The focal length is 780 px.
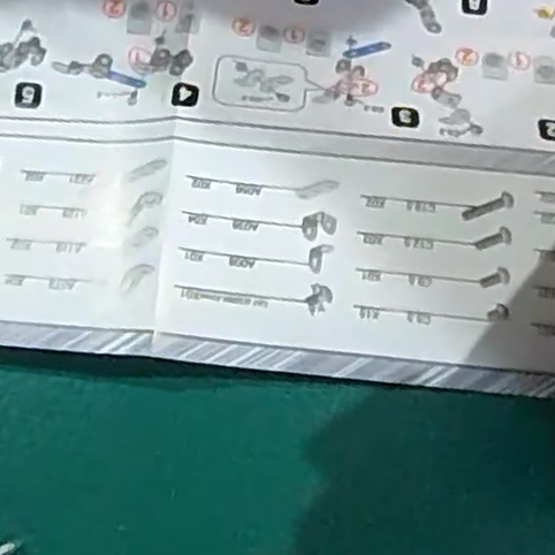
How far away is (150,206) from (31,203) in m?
0.026

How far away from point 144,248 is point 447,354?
0.066 metres

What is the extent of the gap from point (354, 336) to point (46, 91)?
0.286ft

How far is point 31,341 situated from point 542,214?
109 millimetres

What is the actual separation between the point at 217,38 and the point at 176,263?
55 mm

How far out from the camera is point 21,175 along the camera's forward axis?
16.7 centimetres

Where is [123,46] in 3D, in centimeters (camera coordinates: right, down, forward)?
(-3.5, -5.3, 17.6)

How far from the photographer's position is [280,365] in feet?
0.519

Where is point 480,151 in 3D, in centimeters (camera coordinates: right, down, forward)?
(4.3, -2.7, 16.9)

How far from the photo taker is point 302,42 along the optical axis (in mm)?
180

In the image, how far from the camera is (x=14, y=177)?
166 mm

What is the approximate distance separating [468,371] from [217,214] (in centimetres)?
6.1

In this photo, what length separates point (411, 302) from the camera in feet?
0.540

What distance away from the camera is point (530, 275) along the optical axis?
6.61 inches

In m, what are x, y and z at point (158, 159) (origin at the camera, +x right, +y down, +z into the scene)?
(-0.026, -0.025, 0.164)

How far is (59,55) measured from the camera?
0.574 feet

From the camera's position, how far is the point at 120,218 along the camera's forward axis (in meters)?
0.162

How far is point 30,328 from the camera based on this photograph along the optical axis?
0.155 m
